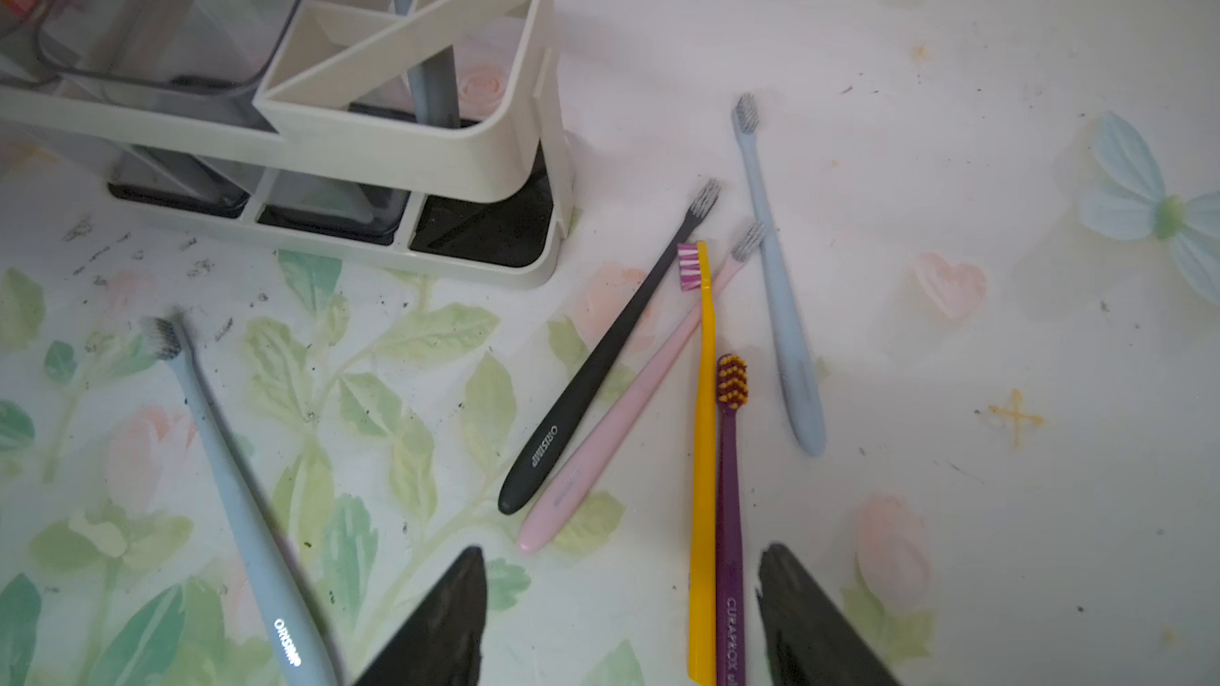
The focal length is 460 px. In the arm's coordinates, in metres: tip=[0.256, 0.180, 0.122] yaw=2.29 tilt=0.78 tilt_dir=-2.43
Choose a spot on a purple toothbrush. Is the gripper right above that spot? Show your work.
Purple toothbrush: pixel (729, 512)
Spot straight below the gripper: (621, 511)
Offset right in the picture ~ 0.048 m
Offset up in the picture ~ 0.000 m
Picture right, in the arm's axes = (cos(yaw), sin(yaw)) = (cos(2.29), sin(2.29)) = (-0.659, 0.752)
Picture up, in the arm's axes = (-sin(yaw), cos(yaw)) = (-0.752, -0.659)
Move = offset right * picture right + offset up * picture up = 0.048 * (-0.659, 0.752) + 0.000 * (-0.752, -0.659) = (-0.032, 0.036) m
Target = tip + move = (0.256, 0.180) + (-0.032, 0.036) = (0.224, 0.216) m
Distance to move = sqrt((-0.032)**2 + 0.036**2) = 0.048 m
Lined up (within 0.02 m)? 0.048 >= 0.02, so no
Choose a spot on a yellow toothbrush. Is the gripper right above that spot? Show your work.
Yellow toothbrush: pixel (702, 476)
Spot straight below the gripper: (621, 511)
Offset right in the picture ~ 0.037 m
Offset up in the picture ~ 0.014 m
Picture right, in the arm's axes = (cos(yaw), sin(yaw)) = (cos(2.29), sin(2.29)) = (-0.659, 0.752)
Picture up, in the arm's axes = (-sin(yaw), cos(yaw)) = (-0.752, -0.659)
Move = offset right * picture right + offset up * picture up = 0.037 * (-0.659, 0.752) + 0.014 * (-0.752, -0.659) = (-0.035, 0.019) m
Target = tip + move = (0.256, 0.180) + (-0.035, 0.019) = (0.221, 0.199) m
Distance to move = sqrt((-0.035)**2 + 0.019**2) = 0.040 m
Lined up (within 0.02 m)? 0.040 >= 0.02, so no
